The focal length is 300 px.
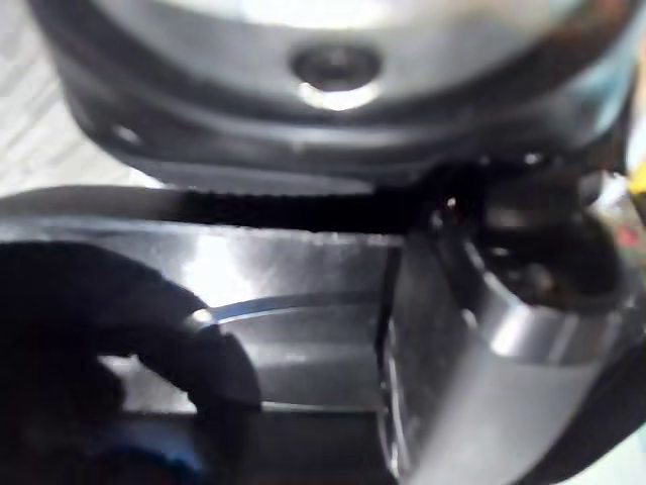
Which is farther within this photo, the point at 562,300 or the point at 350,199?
the point at 350,199

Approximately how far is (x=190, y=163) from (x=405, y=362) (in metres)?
0.073

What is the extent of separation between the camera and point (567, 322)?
4.6 centimetres

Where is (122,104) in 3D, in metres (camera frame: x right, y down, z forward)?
(-0.047, -0.034, 0.066)

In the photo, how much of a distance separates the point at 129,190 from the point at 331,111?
6.9 cm

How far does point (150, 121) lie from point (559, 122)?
0.351 ft

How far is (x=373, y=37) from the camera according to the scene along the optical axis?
0.060m

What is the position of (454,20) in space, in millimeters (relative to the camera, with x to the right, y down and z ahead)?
(23, -46, 59)

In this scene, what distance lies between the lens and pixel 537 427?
57 millimetres

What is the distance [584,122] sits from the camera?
0.303 ft

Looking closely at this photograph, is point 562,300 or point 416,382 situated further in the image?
point 416,382

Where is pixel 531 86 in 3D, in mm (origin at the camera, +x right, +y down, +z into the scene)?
(44, -39, 68)

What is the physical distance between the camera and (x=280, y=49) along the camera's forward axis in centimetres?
6.1

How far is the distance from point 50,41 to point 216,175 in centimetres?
4.3

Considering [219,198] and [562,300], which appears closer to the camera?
[562,300]

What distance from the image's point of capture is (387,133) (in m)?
0.065

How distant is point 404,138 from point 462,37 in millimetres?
22

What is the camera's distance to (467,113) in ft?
0.212

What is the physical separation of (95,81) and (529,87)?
0.313 ft

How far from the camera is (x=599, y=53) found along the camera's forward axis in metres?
0.070

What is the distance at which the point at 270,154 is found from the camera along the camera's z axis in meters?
0.067
